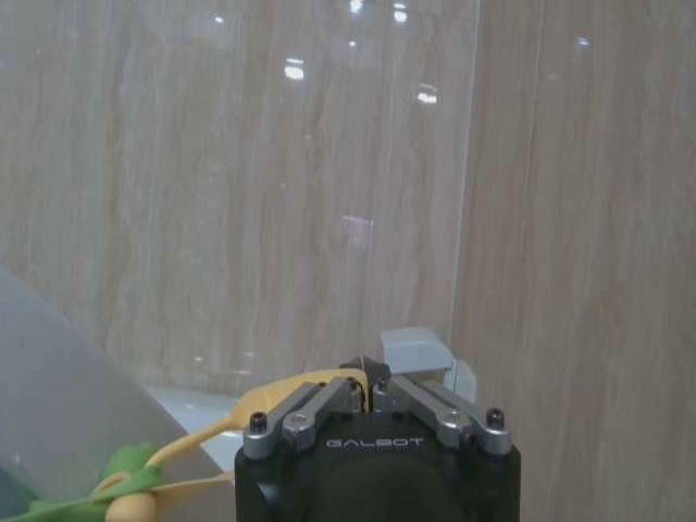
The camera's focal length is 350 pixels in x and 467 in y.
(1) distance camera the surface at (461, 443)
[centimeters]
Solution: Estimated at 12 cm.
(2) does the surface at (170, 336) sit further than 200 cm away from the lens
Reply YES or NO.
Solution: NO
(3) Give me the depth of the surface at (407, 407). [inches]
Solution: Approximately 6 in.
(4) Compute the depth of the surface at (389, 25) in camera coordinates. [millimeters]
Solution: Roughly 714 mm from the viewpoint.
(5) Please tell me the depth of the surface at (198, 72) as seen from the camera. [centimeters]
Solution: Approximately 72 cm.
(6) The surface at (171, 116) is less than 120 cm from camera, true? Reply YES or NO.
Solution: YES
